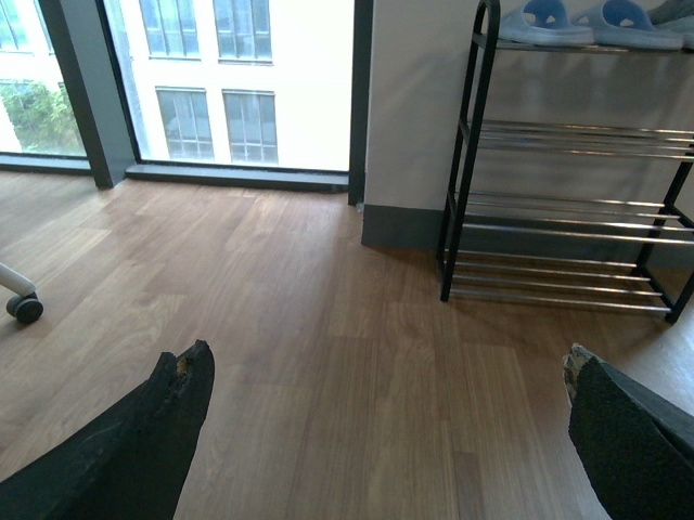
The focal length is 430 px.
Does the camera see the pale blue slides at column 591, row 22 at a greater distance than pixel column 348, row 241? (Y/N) N
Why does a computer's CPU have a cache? It keeps frequently used data close to the CPU so it can be read faster than from main memory.
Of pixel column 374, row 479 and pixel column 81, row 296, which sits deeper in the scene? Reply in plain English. Pixel column 81, row 296 is farther.
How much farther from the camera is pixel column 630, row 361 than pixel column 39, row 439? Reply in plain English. 15.0 centimeters farther.
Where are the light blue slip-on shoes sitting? On the rack's top shelf
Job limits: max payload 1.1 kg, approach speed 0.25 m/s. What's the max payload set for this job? 1.1 kg
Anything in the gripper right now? No, it's empty
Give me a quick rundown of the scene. It's an indoor space with a wood-look floor and large windows facing another building. A black-framed metal rack stands against the wall on the right, and a caster wheel shows at the left edge. Two dark gripper fingers reach in from the bottom corners.
